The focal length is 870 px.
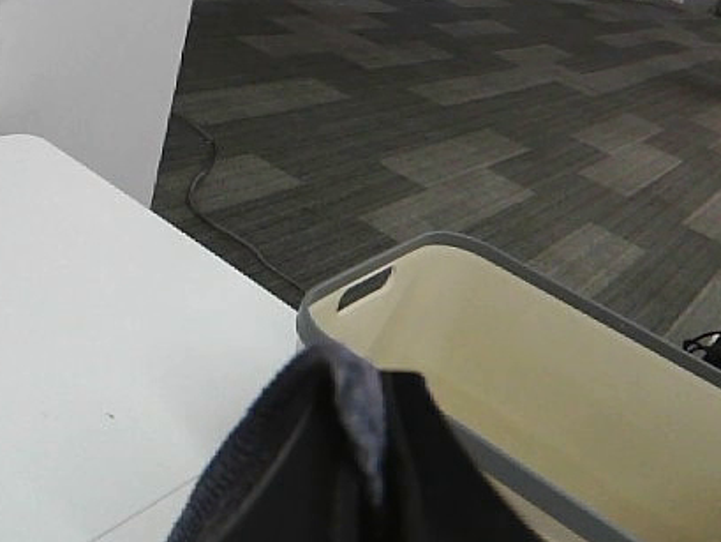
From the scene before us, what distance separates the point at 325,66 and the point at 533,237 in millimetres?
1642

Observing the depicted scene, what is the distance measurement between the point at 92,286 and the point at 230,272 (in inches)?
6.31

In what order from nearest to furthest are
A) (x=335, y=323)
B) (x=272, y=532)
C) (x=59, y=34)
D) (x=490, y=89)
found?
(x=272, y=532) < (x=335, y=323) < (x=59, y=34) < (x=490, y=89)

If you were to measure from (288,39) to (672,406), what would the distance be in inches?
158.03

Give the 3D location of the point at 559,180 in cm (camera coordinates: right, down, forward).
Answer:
(84.6, -38.2, 367.3)

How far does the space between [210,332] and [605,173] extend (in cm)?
330.1

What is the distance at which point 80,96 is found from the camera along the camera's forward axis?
1298mm

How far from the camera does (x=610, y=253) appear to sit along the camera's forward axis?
315.4cm

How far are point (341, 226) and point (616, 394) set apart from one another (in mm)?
2085

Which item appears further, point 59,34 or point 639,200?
point 639,200

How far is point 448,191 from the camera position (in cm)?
327.4

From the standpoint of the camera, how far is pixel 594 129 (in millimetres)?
4457

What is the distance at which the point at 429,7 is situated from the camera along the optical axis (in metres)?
5.962

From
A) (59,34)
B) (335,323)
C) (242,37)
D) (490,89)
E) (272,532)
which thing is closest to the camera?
(272,532)

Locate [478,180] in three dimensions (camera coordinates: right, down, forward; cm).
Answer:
(47.1, -35.8, 344.0)

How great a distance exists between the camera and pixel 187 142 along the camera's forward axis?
3.039m

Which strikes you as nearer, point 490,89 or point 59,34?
point 59,34

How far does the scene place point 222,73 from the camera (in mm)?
3749

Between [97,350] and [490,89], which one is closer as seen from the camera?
[97,350]

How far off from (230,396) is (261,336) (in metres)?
0.110

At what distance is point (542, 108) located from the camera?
4530mm

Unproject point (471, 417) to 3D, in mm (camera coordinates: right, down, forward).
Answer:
(101, 132, 801)

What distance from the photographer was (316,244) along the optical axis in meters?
2.643
